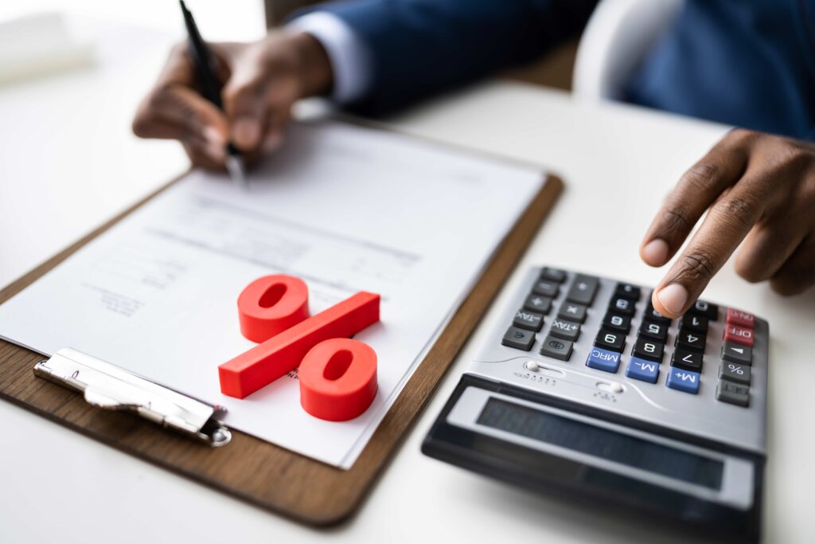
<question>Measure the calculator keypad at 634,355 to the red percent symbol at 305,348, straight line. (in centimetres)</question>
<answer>Approximately 16.9 cm</answer>
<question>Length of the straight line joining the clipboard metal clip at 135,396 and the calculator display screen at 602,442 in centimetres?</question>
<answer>Approximately 22.3 cm</answer>
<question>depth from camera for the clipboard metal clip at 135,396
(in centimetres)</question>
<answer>Approximately 48.5 cm</answer>
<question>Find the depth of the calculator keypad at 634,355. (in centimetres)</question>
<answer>Approximately 51.7 cm</answer>
